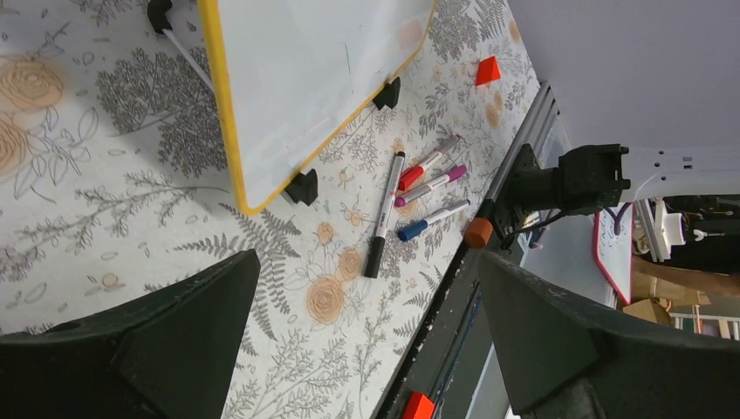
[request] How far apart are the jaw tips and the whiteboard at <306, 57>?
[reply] I'd put it at 135 millimetres.
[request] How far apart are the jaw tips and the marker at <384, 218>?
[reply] I'd put it at 224 millimetres.
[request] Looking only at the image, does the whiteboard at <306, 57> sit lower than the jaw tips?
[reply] No.
